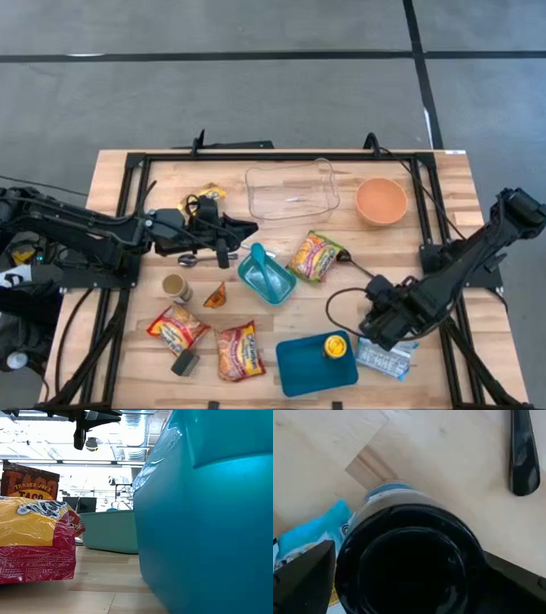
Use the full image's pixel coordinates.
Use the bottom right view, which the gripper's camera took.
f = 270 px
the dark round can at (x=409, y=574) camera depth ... 7.7 cm
